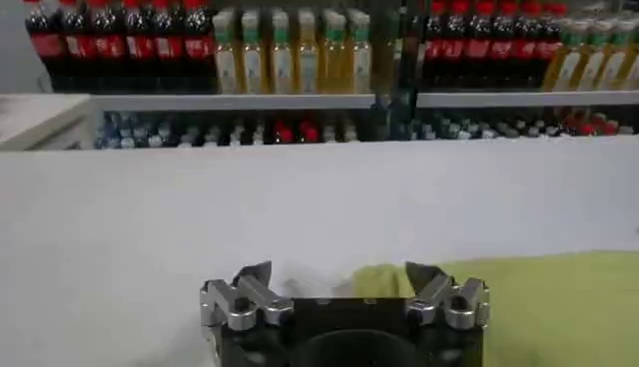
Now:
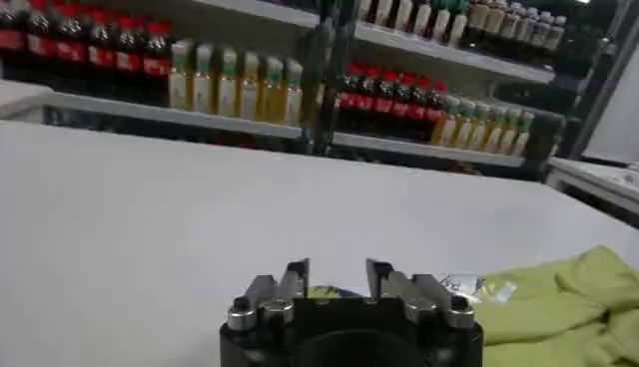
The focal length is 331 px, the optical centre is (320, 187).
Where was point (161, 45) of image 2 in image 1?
[201, 20]
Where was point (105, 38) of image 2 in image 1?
[141, 24]
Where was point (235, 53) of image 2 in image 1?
[285, 13]
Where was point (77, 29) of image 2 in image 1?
[111, 19]
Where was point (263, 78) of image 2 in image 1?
[322, 39]
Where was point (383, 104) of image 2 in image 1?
[478, 46]
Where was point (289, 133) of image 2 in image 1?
[360, 102]
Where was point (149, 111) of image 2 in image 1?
[200, 101]
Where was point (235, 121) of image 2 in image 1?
[295, 97]
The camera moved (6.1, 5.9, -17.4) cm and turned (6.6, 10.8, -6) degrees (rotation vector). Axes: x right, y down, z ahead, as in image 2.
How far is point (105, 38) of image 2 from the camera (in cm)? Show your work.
Match in image 1: (141, 24)
Lens distortion: small
With the camera's turn undone = (141, 24) rotated by (-6.6, -10.8, 6) degrees = (82, 30)
Shift in x = 82 - 105 = -23 px
Pixels from centre = 82 - 320 = -238 px
Depth = (focal length * move right - pixels from centre * move ahead) / shift = (331 * 6.1 - (-238) * (-17.4)) / (-23) = (2019.1 - 4141.2) / (-23) = -2122.1 / (-23) = 92.3 cm
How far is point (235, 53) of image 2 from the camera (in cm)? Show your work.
Match in image 1: (285, 13)
Lens distortion: small
With the camera's turn undone = (285, 13) rotated by (-6.6, -10.8, 6) degrees = (240, 49)
Shift in x = 240 - 235 = 5 px, too small to triangulate
Depth: about 105.2 cm
